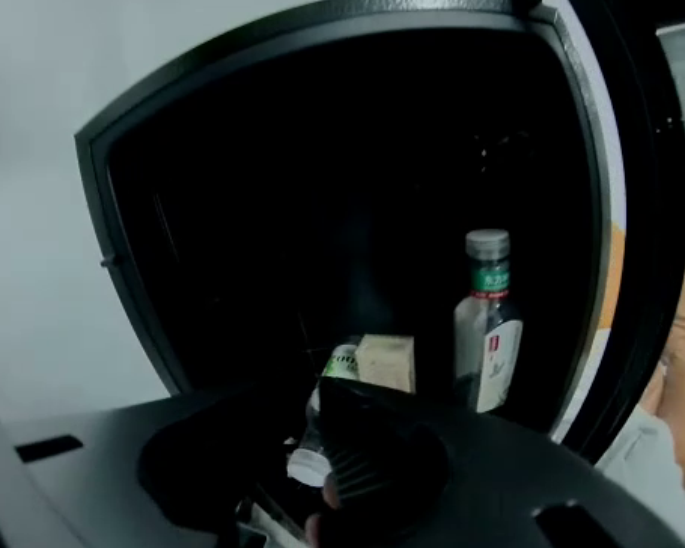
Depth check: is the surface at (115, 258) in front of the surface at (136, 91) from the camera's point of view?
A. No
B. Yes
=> A. No
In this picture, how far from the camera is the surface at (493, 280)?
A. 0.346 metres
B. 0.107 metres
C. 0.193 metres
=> C. 0.193 metres
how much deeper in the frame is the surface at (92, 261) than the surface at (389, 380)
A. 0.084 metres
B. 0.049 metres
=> A. 0.084 metres
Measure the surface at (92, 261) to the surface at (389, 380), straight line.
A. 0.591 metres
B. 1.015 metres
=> A. 0.591 metres
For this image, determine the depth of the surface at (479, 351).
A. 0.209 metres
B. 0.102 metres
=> A. 0.209 metres
